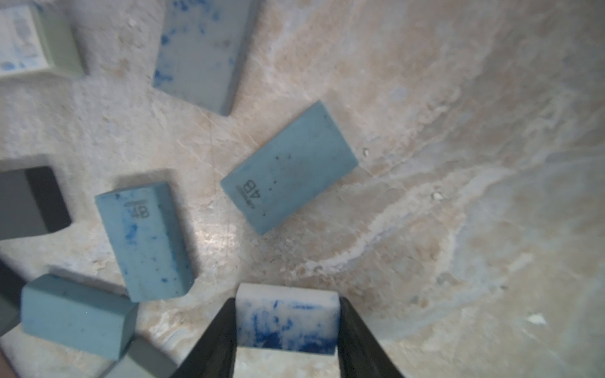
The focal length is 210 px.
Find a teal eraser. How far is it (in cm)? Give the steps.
Location: (137, 211)
Edges: (130, 187), (161, 299)
Span in pixels = sqrt((161 - 130)^2 + (299 - 187)^2) = 116 px
Real span: about 4.4 cm
Distance from the camera = focal length * real span / span in pixels = 210 * 4.4 / 116 = 8.0 cm
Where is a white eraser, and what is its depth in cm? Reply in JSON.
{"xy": [284, 318], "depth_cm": 8.6}
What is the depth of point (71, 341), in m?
0.095
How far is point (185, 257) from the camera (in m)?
0.091
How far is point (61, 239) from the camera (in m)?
0.095
